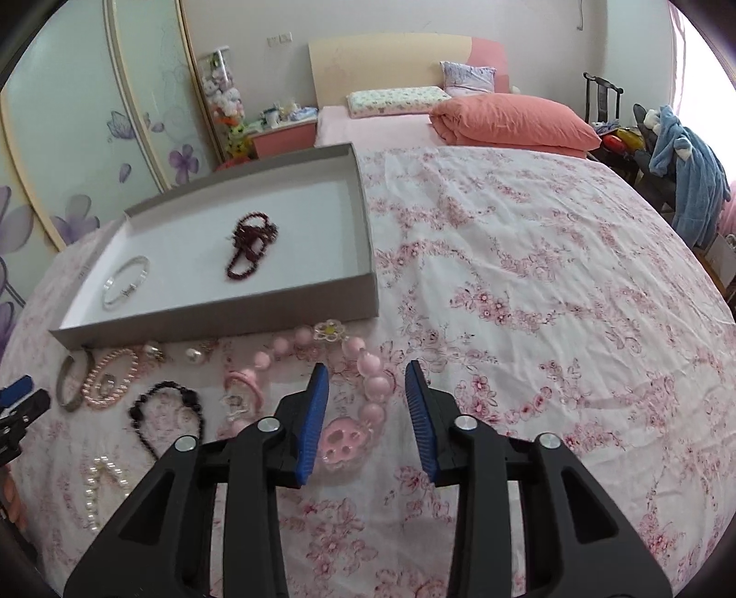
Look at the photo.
The grey tray at pixel (x=221, y=318) is how far from the camera? -> 144 mm
The grey tray at pixel (x=221, y=318) is how far from the floral bedspread at pixel (x=529, y=285)? -> 189 mm
Which lies at a shorter distance from the camera: the orange quilt at pixel (x=515, y=122) or the floral bedspread at pixel (x=529, y=285)? -> The floral bedspread
Which one's nearer, the spot at pixel (x=366, y=467) or the spot at pixel (x=533, y=342)? -> The spot at pixel (x=366, y=467)
the depth at the spot at pixel (x=369, y=403)? -> 128 mm
Estimate the camera's range to the spot at pixel (x=495, y=426). -> 112 mm
